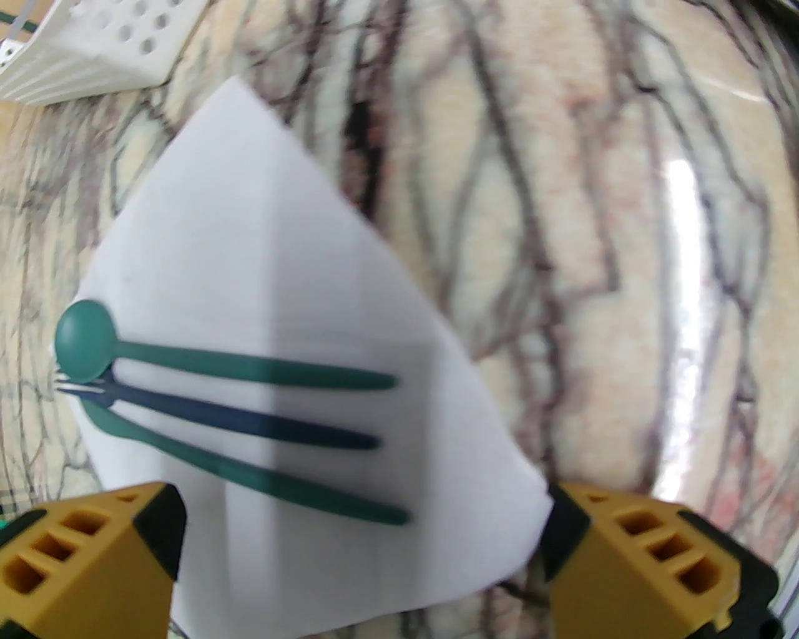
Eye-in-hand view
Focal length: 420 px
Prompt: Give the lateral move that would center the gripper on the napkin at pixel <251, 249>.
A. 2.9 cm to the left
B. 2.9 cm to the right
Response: A

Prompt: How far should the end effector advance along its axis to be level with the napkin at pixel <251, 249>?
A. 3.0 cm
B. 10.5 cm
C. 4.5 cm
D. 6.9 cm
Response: D

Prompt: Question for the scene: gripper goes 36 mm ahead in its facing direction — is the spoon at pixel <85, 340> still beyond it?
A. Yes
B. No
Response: A

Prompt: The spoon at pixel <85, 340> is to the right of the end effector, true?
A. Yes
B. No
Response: B

